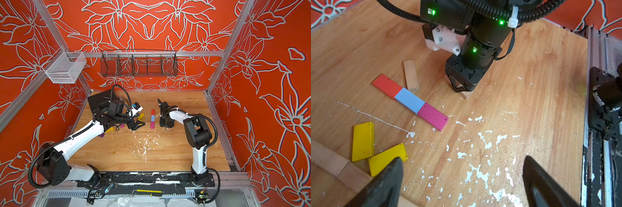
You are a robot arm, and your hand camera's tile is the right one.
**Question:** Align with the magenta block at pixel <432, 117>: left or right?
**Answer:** left

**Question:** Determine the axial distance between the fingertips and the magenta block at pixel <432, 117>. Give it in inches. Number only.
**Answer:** 6.7

